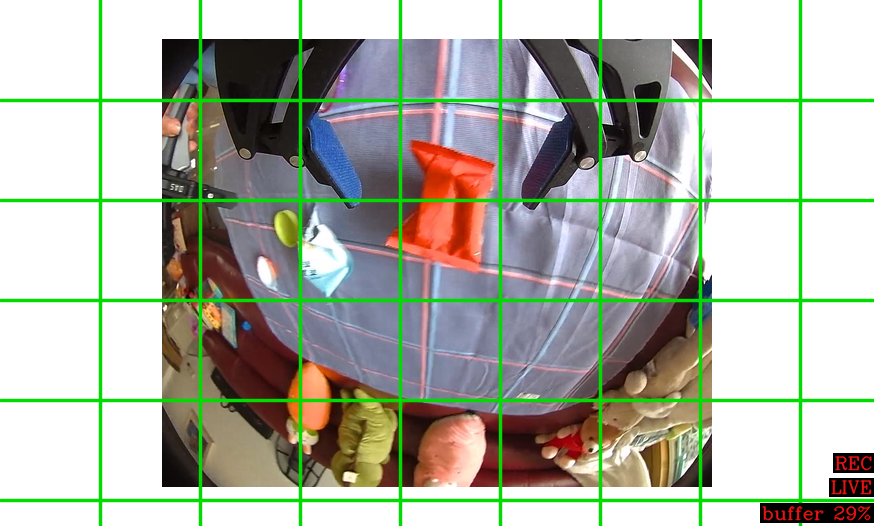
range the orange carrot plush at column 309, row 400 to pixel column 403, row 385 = 24.9 inches
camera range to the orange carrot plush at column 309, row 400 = 25.2 inches
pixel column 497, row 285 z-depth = 8.9 inches
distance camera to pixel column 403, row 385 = 16.3 inches
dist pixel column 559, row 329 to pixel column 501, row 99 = 10.5 inches
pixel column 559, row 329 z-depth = 9.4 inches
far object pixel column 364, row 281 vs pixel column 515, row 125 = Pixel column 364, row 281
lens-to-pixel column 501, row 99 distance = 5.2 inches
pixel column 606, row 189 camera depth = 5.7 inches
